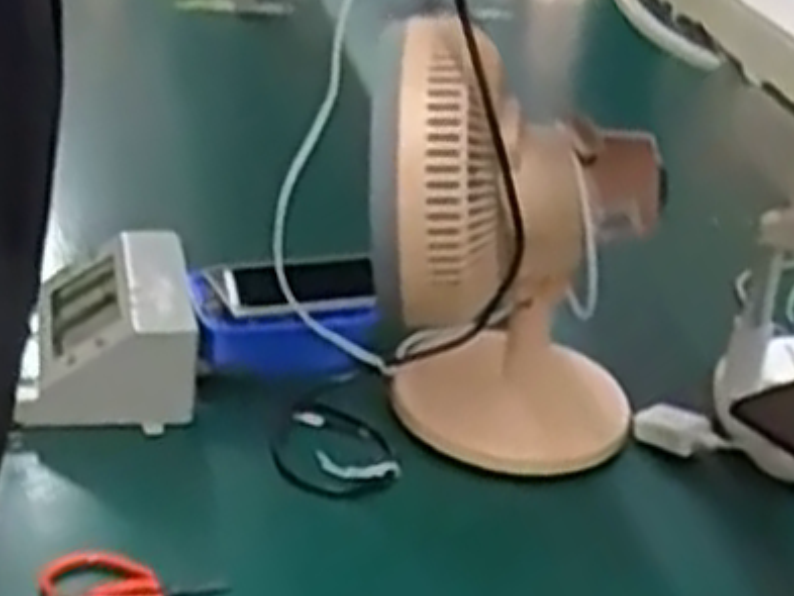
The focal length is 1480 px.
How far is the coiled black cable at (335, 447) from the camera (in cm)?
111.4
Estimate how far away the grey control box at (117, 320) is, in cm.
117.1
